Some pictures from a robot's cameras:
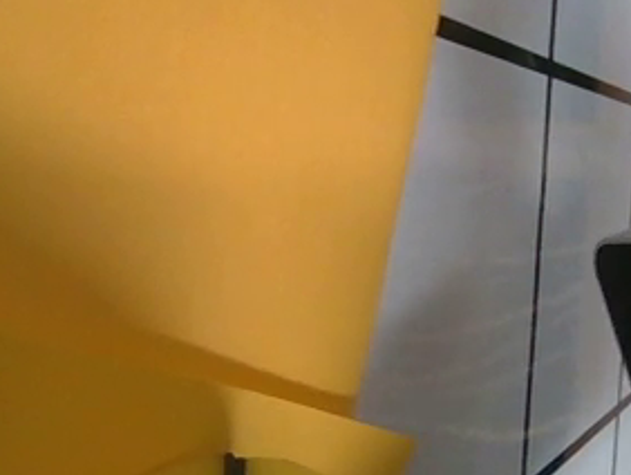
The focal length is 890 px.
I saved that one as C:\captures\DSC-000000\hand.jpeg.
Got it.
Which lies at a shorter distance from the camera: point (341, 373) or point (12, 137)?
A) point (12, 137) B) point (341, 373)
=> A)
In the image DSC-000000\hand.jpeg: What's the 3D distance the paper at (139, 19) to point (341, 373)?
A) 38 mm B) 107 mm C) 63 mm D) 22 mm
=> C)
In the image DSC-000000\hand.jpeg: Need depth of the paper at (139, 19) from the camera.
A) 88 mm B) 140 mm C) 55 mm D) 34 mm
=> A)
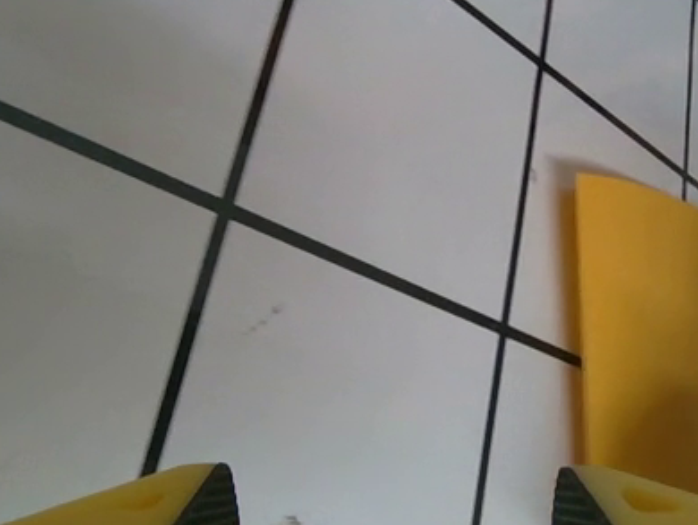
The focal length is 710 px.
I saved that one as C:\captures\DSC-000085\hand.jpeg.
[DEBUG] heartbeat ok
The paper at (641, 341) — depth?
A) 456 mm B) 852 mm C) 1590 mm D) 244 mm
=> D)
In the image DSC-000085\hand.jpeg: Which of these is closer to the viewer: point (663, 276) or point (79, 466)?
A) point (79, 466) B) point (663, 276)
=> A)
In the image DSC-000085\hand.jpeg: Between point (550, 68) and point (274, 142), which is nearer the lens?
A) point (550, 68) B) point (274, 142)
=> B)
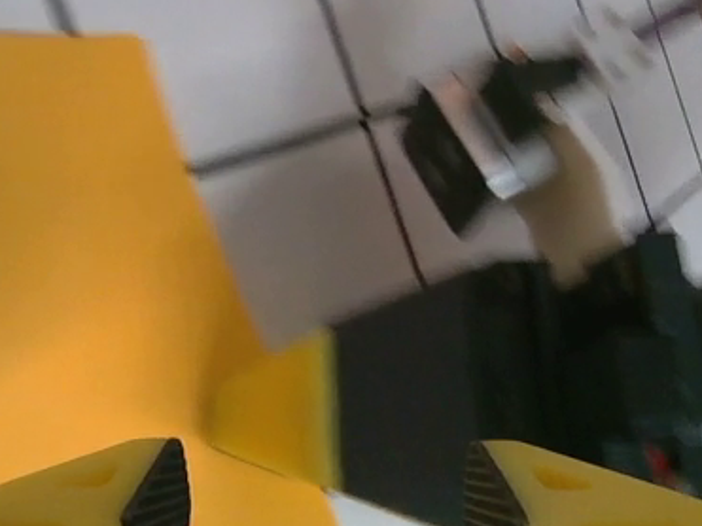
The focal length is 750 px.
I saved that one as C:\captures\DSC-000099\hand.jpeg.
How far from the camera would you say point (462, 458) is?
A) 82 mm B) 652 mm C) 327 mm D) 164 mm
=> D)
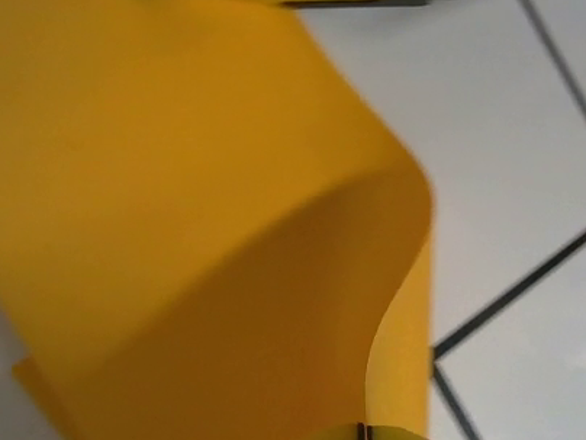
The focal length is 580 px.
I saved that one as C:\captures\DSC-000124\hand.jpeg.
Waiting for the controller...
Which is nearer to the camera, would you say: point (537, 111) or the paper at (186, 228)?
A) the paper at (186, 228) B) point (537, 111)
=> A)
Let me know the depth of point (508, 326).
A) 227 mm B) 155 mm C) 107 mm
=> B)
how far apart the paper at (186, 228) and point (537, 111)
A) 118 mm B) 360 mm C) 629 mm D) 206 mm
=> A)
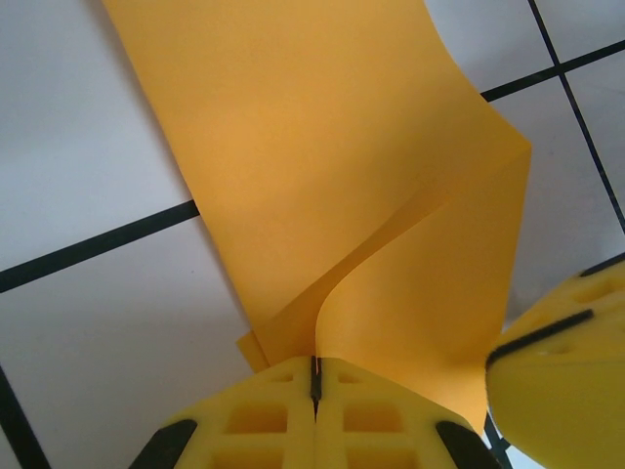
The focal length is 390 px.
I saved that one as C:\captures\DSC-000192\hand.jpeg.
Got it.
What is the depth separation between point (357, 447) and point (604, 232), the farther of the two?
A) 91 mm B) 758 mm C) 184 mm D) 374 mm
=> A)
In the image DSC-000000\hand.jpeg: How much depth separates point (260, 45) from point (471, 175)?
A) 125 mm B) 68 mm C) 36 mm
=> B)
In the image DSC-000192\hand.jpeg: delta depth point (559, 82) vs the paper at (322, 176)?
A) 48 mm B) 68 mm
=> A)
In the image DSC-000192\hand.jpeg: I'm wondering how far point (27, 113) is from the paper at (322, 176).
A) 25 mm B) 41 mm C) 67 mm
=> C)
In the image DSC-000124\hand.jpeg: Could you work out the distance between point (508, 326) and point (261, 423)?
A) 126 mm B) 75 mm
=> B)
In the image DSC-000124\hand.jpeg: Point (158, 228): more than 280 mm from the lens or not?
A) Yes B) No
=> B)
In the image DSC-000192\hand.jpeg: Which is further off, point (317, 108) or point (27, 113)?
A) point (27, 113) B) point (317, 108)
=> B)
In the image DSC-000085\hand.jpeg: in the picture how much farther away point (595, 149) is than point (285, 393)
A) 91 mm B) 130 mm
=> A)
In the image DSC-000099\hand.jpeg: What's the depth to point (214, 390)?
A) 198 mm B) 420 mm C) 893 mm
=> A)
